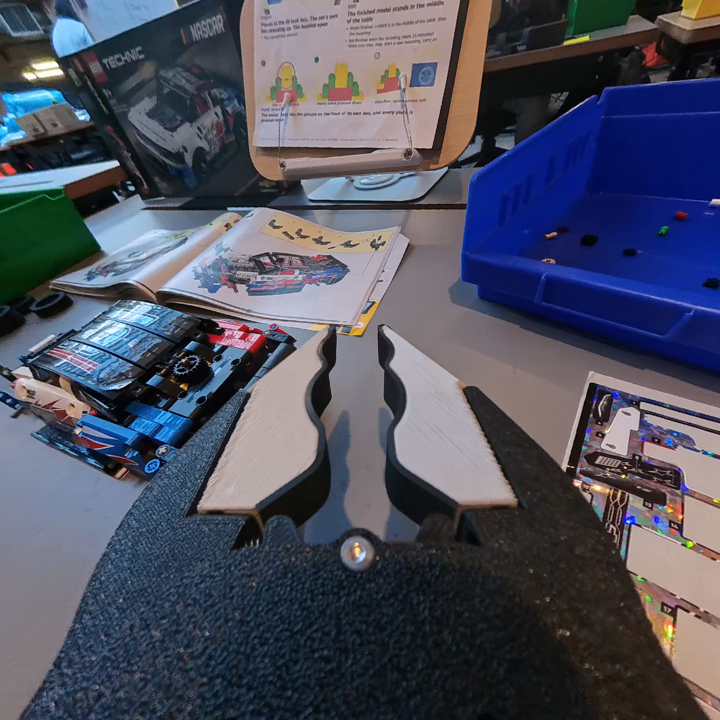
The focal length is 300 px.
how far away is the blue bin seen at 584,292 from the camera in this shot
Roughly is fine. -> roughly 20 cm
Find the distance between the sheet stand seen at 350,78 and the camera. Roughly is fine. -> roughly 40 cm
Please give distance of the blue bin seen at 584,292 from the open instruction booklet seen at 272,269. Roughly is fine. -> roughly 31 cm
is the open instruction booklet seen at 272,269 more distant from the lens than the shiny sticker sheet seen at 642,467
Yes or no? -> yes
